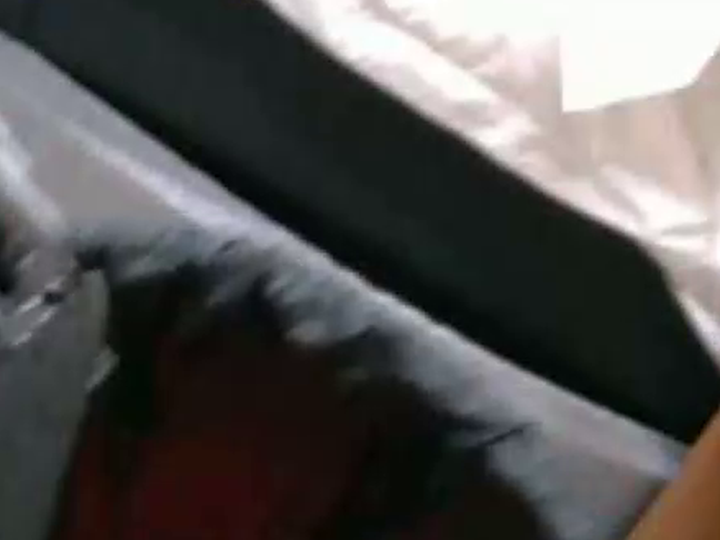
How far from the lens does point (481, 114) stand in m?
0.66

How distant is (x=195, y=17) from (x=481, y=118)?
237 millimetres

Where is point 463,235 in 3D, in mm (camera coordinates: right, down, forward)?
(93, -23, 724)

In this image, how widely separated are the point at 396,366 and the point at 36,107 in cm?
48.1

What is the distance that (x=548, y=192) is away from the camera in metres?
0.72

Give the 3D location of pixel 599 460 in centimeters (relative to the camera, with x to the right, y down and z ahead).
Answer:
(24.2, 14.5, 80.1)

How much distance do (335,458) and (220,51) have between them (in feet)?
1.36

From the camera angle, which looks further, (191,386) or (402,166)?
(402,166)

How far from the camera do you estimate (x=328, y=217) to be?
70.4 cm

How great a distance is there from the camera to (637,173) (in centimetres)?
65.1

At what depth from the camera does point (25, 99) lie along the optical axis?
643 millimetres

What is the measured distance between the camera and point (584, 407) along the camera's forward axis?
2.635 ft

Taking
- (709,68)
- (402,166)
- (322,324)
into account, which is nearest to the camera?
(322,324)

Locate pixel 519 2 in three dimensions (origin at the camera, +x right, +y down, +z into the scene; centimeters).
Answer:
(12.1, -15.2, 61.1)

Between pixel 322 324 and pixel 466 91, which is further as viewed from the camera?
pixel 466 91

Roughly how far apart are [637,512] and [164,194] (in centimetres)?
54.4

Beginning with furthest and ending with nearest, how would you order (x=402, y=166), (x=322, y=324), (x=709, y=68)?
(x=402, y=166) → (x=709, y=68) → (x=322, y=324)

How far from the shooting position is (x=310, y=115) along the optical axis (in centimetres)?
67.1

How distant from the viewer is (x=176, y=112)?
0.66 meters

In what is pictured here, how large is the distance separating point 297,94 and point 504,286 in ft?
0.78

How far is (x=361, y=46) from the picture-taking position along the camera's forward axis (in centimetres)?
63.4

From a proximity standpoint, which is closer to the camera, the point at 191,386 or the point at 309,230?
the point at 191,386
